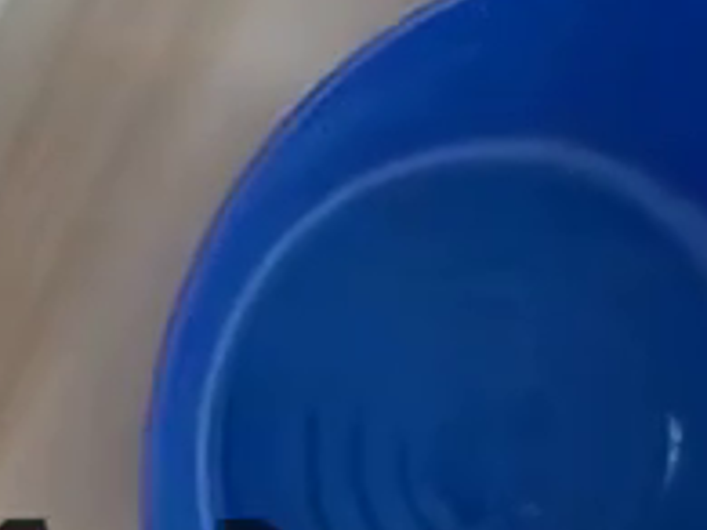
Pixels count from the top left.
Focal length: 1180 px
Along the camera's viewing axis, the spot at <353, 321> is 175 mm out.
The distance from the camera to the spot at <226, 408> is 168 mm.
The spot at <208, 386> is at a depth of 164 mm.
The camera is separated from the spot at <571, 401> by 184 mm.
The camera is separated from the spot at <190, 223> by 168 mm.
